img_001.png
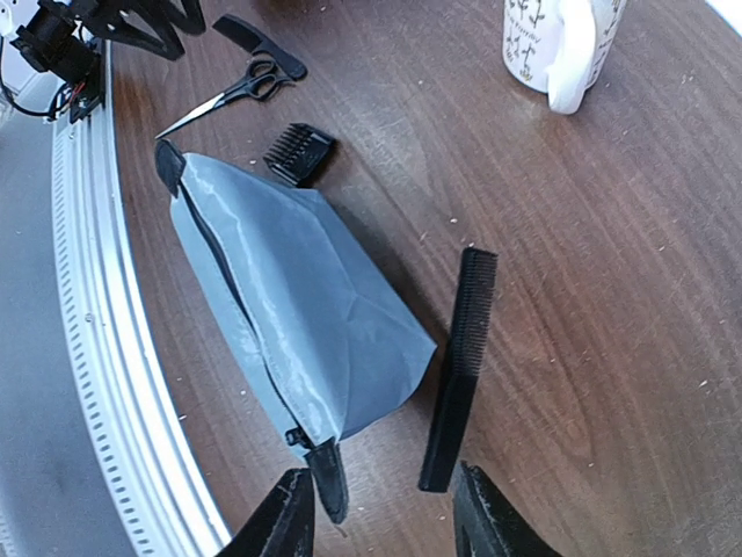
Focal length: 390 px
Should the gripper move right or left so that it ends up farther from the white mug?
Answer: Left.
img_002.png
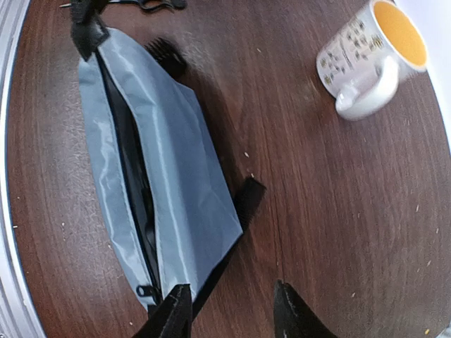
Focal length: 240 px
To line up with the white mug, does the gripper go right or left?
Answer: Right.
